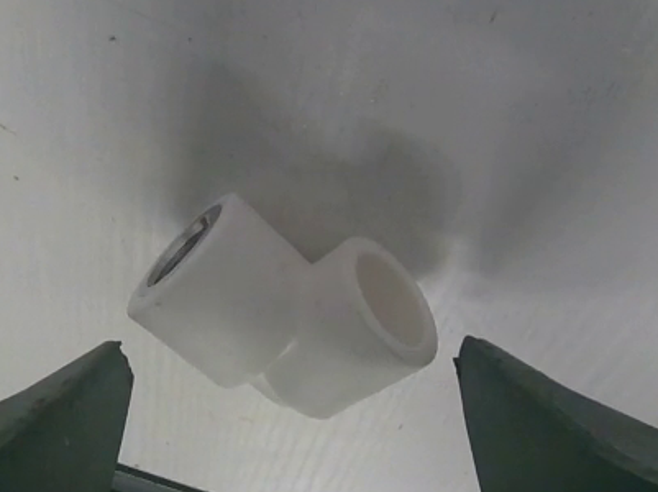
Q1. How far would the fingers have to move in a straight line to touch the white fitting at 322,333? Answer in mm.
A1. 16

